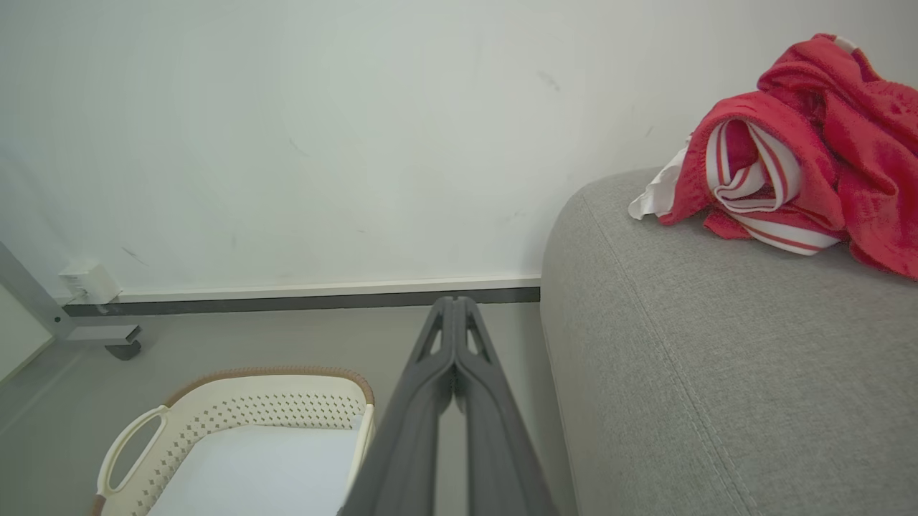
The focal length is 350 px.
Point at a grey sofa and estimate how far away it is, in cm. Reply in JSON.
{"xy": [717, 345], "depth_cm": 22.7}
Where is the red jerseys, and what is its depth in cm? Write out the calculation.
Position in the image: (782, 150)
Edge pixels: (772, 245), (818, 34)
Size in the image = √((818 − 772)² + (245 − 34)²) = 216 px
Real size ≈ 15.3 cm
Distance = focal length × real size ÷ size in the image = 350 × 15.3 ÷ 216 = 24.8 cm
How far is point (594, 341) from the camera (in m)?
0.313
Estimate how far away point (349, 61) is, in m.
0.514
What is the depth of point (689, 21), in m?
0.456
